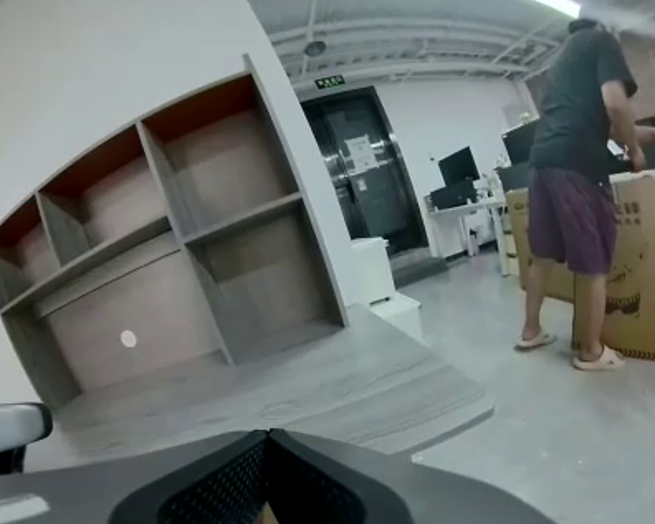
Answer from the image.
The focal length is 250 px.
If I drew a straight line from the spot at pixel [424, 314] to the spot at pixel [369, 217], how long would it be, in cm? About 165.3 cm
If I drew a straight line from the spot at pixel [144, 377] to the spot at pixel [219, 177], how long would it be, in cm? About 55.6 cm
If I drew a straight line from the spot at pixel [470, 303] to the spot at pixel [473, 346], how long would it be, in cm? About 69.5 cm
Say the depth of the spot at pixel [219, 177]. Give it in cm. About 55.0 cm
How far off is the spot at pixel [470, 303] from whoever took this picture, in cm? About 201.2 cm
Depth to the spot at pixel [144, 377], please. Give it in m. About 0.495 m
